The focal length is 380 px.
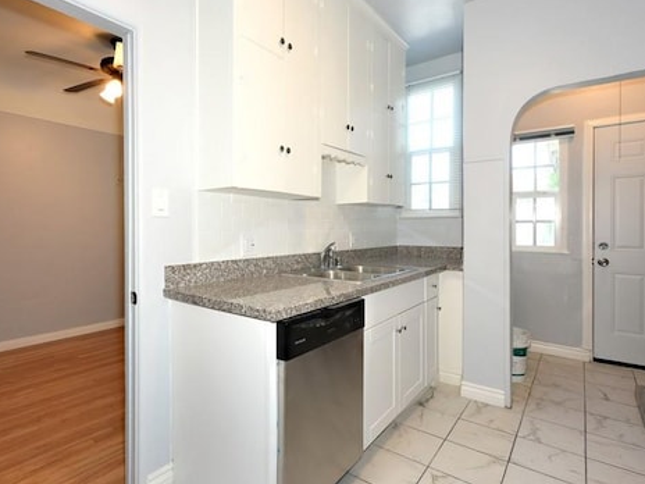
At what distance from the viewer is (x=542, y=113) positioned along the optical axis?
3756 mm

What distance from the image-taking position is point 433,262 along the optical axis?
335cm

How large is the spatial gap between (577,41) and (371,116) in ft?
4.32

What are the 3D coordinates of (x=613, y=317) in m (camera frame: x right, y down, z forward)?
(2.44, 0.63, 3.59)

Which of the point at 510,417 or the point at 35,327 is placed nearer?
the point at 510,417

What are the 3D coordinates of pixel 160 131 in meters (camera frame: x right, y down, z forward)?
(-0.77, -0.52, 1.67)

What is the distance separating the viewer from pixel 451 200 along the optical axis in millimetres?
3586

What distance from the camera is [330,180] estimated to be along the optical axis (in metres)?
2.98

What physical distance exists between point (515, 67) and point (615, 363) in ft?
8.72

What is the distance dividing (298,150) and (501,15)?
1.83 m

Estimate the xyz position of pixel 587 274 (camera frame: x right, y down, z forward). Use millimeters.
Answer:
(2301, 275, 3672)

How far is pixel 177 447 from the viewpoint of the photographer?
174cm

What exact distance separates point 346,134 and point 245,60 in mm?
1046

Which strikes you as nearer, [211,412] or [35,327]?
[211,412]

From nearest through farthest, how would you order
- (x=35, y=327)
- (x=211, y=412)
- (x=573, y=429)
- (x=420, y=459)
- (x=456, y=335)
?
(x=211, y=412), (x=420, y=459), (x=573, y=429), (x=456, y=335), (x=35, y=327)

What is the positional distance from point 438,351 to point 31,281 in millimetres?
4061

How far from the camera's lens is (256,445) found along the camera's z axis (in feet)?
4.71

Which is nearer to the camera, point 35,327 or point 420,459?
point 420,459

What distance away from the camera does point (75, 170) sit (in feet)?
13.3

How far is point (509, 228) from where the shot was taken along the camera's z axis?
9.02 ft

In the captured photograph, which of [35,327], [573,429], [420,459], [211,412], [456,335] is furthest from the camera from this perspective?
[35,327]

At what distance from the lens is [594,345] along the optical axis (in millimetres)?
3667

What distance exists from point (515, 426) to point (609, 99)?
2.87m
